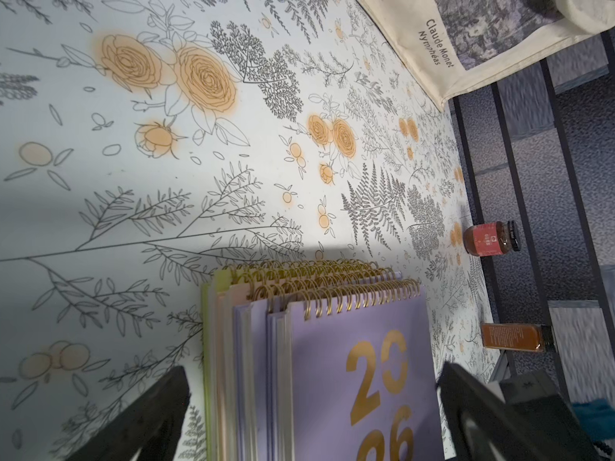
For this image, is the camera closer to the small red jar at pixel (493,240) or not, when compared with the cream tote bag at pixel (439,48)? Write 1 for yes and 0 for no.

0

what depth is the amber bottle at pixel (515,338) at
Use mm.

470

checking depth order, the surface at (383,395) or the surface at (594,78) nearer the camera?

surface at (383,395)

Estimate the distance between the camera and the surface at (507,123). Use mm.

613

